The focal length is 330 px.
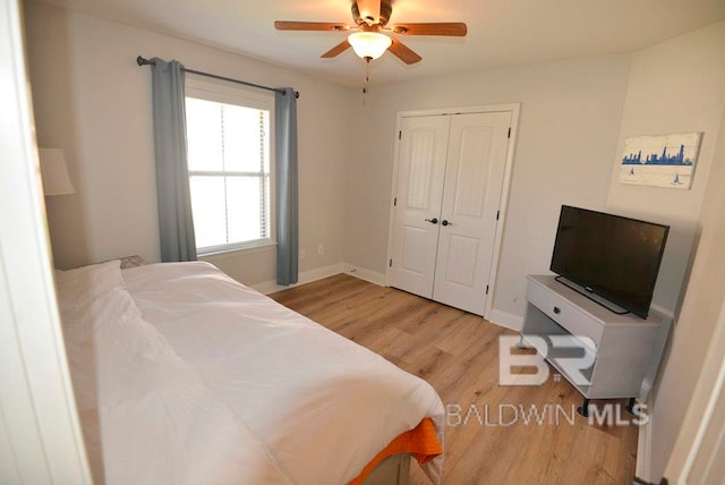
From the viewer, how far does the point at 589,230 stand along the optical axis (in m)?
2.42

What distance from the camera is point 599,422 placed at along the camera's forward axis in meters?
2.09

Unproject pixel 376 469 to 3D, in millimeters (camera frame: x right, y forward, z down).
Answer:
(55, 1280, 883)

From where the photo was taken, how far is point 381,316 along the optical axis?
3402 mm

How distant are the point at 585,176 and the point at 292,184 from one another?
2800mm

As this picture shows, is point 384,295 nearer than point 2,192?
No

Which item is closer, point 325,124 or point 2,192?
point 2,192

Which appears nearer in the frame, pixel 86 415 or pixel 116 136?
pixel 86 415

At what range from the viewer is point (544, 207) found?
2.98m

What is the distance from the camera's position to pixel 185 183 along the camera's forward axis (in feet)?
9.41

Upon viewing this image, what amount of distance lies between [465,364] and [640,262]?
1.38m

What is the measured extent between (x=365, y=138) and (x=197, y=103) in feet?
6.47

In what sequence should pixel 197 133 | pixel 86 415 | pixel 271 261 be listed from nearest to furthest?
pixel 86 415 < pixel 197 133 < pixel 271 261

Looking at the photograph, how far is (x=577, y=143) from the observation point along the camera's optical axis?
9.04 feet

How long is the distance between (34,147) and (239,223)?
335 cm

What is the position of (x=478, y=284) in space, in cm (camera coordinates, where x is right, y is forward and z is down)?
(123, 348, 45)

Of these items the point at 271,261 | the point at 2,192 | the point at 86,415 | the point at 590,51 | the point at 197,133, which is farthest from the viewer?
the point at 271,261

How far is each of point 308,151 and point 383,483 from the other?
3.43 meters

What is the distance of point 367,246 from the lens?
174 inches

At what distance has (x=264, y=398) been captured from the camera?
1.12m

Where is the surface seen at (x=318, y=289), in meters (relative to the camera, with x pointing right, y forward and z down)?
(-0.54, 4.07, 0.58)

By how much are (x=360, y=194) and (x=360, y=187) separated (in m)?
0.09

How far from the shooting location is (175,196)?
2836mm
